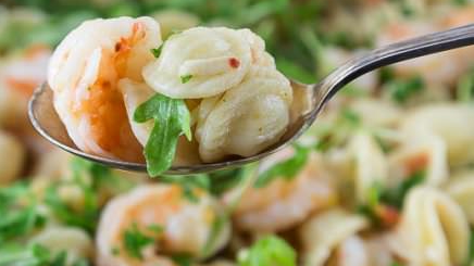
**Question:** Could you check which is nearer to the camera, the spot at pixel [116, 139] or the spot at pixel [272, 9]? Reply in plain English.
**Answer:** Measured from the camera, the closer of the spot at pixel [116, 139] and the spot at pixel [272, 9] is the spot at pixel [116, 139].

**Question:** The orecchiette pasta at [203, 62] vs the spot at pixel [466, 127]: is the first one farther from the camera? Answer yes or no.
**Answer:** No.

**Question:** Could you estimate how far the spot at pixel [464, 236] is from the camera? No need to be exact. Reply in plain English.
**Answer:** The distance from the camera to the spot at pixel [464, 236] is 42 cm.

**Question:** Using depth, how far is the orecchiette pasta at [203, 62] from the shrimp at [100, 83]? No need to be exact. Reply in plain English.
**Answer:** The estimated distance from the shrimp at [100, 83] to the orecchiette pasta at [203, 62] is 2 cm.

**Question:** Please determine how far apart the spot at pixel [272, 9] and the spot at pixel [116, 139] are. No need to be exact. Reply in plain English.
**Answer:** The spot at pixel [272, 9] and the spot at pixel [116, 139] sit about 18 cm from each other.

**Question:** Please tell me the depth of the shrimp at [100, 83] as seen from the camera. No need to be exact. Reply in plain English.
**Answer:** Looking through the camera, the shrimp at [100, 83] is about 32 cm away.

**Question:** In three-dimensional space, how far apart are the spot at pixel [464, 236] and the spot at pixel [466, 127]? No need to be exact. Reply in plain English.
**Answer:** The Euclidean distance from the spot at pixel [464, 236] to the spot at pixel [466, 127] measures 5 cm.

